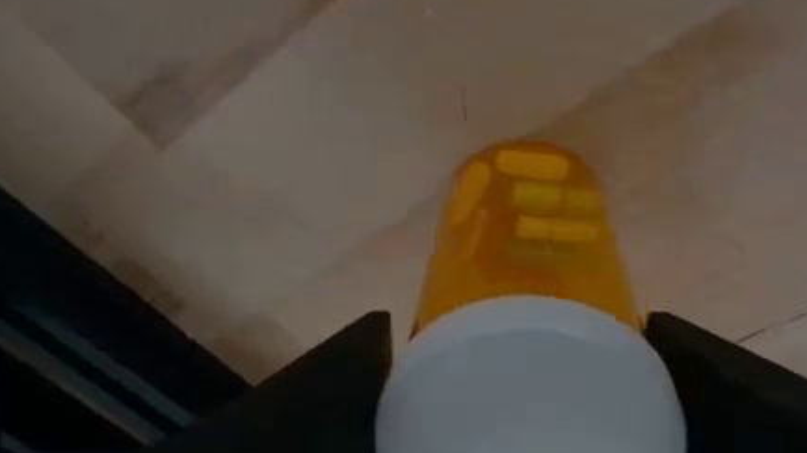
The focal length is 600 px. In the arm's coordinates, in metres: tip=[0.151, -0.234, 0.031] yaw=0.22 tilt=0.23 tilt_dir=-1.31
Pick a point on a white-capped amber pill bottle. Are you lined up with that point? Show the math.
White-capped amber pill bottle: pixel (530, 361)
Spot straight below the gripper: (526, 342)
Offset right in the picture ≈ -0.002 m
Offset up in the picture ≈ 0.019 m (measured parallel to the ground, though from here the point appears below the landing spot)
Picture right, in the arm's axes = (cos(yaw), sin(yaw)) = (cos(0.22), sin(0.22)) = (0.976, 0.218)
Picture up, in the arm's axes = (-sin(yaw), cos(yaw)) = (-0.218, 0.976)
Move = offset right × picture right + offset up × picture up = -0.002 × (0.976, 0.218) + 0.019 × (-0.218, 0.976) = (-0.006, 0.018) m
Goal = tip + move = (0.151, -0.234) + (-0.006, 0.018) = (0.145, -0.216) m
Length of the move = √((-0.006)² + 0.018²) = 0.019 m
Lined up (within 0.02 m)? 0.019 < 0.02, so yes
